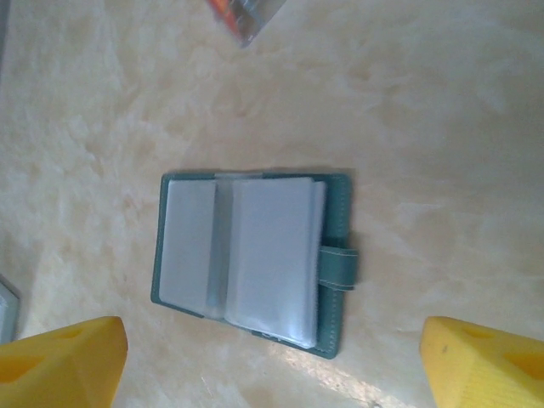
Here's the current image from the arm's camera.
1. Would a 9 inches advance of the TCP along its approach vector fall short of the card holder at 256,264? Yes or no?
No
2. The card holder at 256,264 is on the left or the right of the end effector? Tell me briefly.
Going by the photo, left.
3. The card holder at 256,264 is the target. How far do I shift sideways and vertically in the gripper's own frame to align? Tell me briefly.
Move 0.4 inches to the left and 2.0 inches down.
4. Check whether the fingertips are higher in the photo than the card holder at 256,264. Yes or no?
No.
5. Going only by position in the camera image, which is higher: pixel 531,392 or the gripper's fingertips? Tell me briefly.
The gripper's fingertips are higher in the camera image.
